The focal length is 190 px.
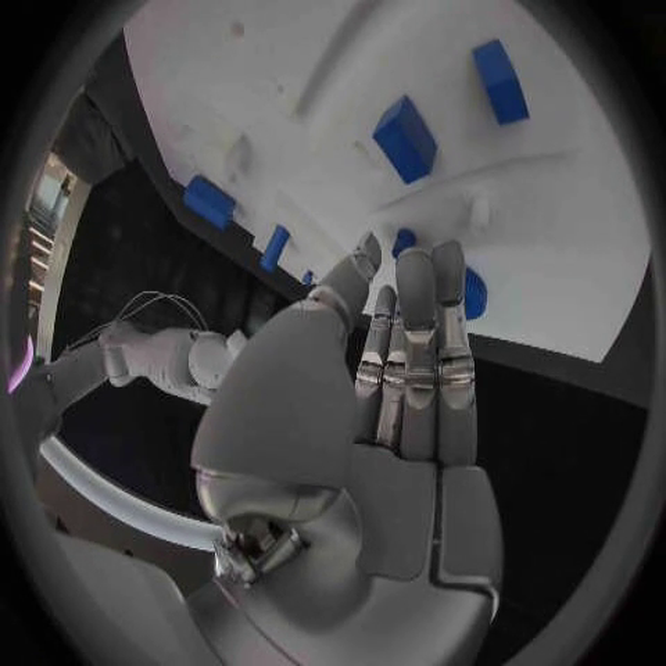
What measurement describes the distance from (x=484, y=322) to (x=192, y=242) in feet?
2.64

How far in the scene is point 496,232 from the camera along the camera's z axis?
0.239ft

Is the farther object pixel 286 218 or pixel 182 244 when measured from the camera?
pixel 182 244

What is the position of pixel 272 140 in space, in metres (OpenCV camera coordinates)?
(-0.039, -0.096, 0.090)

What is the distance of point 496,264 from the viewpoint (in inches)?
3.55

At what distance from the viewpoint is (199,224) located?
40.9 cm

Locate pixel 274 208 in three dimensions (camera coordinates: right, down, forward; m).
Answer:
(-0.060, -0.098, 0.163)

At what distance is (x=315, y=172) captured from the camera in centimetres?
10.4

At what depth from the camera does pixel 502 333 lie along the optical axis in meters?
0.15

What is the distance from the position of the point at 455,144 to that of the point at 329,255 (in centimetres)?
15.1

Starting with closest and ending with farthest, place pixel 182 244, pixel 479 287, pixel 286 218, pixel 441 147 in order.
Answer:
1. pixel 441 147
2. pixel 479 287
3. pixel 286 218
4. pixel 182 244

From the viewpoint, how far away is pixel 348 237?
157 mm

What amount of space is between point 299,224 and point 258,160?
0.197ft

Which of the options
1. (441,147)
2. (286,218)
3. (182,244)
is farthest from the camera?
(182,244)

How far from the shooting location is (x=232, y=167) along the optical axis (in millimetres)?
115

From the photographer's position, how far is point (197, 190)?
0.15 m

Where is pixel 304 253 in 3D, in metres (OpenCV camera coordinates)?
(-0.037, -0.077, 0.214)

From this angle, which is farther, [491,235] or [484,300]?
[484,300]

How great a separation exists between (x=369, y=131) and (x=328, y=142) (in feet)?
0.08

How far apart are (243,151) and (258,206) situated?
0.07m

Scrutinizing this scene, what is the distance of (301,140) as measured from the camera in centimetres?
8.4

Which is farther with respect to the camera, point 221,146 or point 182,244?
point 182,244
